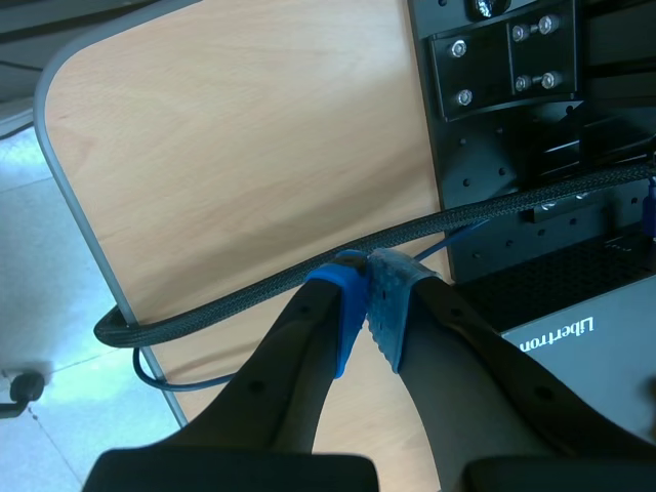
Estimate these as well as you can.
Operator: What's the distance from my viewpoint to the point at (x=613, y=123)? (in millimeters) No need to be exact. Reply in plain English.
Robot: The depth is 243 millimetres.
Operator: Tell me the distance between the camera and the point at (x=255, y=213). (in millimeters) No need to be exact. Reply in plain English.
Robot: The camera is 278 millimetres from the point at (x=255, y=213).
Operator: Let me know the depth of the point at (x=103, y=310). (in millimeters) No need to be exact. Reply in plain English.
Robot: Estimated at 1073 millimetres.
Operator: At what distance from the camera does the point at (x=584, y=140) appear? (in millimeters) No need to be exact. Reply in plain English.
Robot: Maybe 246 millimetres.
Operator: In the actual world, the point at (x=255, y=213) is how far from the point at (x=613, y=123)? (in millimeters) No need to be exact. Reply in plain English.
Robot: Around 232 millimetres.
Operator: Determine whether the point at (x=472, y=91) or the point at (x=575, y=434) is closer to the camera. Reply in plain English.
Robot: That would be the point at (x=575, y=434).
